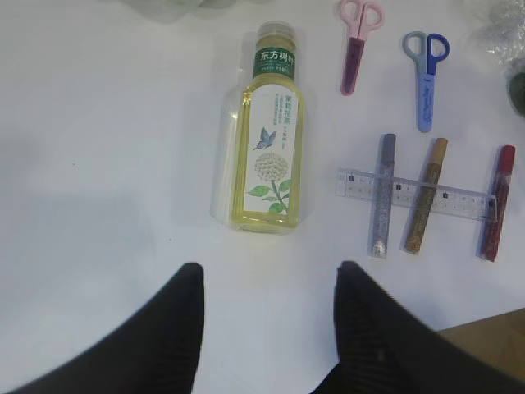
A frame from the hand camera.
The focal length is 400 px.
Which direction, right or left as seen by the camera, moves the ruler at pixel (418, 193) horizontally farther from the bottle at pixel (267, 139)?
right
Looking from the camera, where would a wedge on the bottle at pixel (267, 139) stop it from drifting sideways into the ruler at pixel (418, 193), left or right?
right
